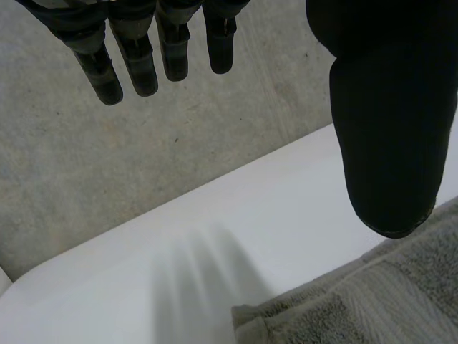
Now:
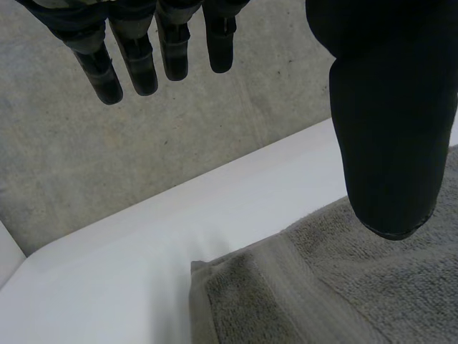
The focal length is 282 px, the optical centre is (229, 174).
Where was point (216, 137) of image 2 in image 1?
[235, 133]
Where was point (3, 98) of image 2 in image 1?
out of view
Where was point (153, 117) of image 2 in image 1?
[161, 110]
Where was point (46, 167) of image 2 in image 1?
[35, 172]
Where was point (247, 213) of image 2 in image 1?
[293, 226]
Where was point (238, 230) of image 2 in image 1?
[287, 250]
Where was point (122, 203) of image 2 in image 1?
[126, 214]
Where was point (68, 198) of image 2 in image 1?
[62, 210]
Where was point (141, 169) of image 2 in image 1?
[148, 172]
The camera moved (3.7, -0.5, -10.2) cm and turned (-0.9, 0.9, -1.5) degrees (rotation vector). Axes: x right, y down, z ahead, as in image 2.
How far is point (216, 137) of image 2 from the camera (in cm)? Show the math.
Match in image 1: (235, 133)
Lens distortion: small
Without the rotation = (235, 133) rotated by (0.9, -0.9, 1.5) degrees = (232, 129)
Shift in x = 232 − 216 = 16 px
Pixels from centre = 232 − 229 = 3 px
Depth = (focal length × move right − pixels from centre × move ahead) / shift = (282 × 3.7 − 3 × (-10.2)) / 16 = (1043.4 − (-30.6)) / 16 = 1074 / 16 = 67.1 cm
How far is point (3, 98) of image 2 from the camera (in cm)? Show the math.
Match in image 1: out of view, so can't triangulate
Estimated depth ≈ 52.2 cm
